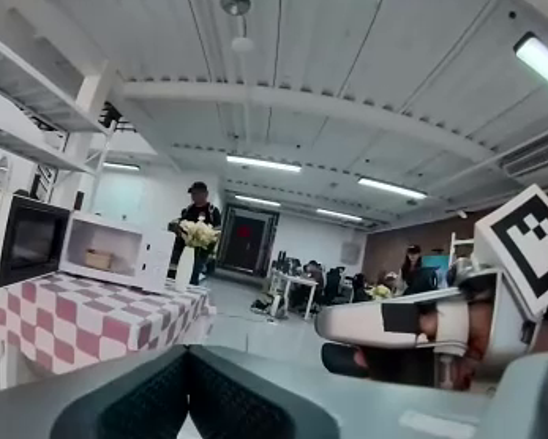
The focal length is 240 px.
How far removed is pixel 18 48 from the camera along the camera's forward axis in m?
1.78

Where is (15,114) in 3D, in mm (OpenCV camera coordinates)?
(-4357, -2063, 2427)

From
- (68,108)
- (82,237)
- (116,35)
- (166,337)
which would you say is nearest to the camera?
(166,337)

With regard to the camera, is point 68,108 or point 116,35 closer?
point 68,108

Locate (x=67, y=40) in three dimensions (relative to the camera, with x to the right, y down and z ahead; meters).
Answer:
(-1.832, -1.868, 1.449)

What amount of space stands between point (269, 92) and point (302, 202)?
3.08m

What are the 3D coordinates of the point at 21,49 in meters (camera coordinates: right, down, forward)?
(-3.465, -2.768, 1.833)

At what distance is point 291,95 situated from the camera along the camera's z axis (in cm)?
267.5

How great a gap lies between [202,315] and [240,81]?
2.56m

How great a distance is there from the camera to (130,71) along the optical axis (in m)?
2.35

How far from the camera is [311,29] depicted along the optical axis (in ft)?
6.00

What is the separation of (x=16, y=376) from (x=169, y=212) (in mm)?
4311

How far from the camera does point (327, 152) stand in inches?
161.62

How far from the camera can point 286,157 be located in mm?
4532

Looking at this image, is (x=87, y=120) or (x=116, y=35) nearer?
(x=87, y=120)

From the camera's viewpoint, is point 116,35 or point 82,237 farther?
point 116,35

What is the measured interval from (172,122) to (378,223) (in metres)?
4.93

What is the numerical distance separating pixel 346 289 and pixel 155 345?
18.161 ft

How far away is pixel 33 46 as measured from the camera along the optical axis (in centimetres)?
197.9

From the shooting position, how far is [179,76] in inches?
99.02

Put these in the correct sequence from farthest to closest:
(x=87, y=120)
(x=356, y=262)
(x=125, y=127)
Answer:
(x=356, y=262) > (x=125, y=127) > (x=87, y=120)

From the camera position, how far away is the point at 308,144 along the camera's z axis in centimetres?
393.5

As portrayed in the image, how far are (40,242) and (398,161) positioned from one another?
14.735 feet
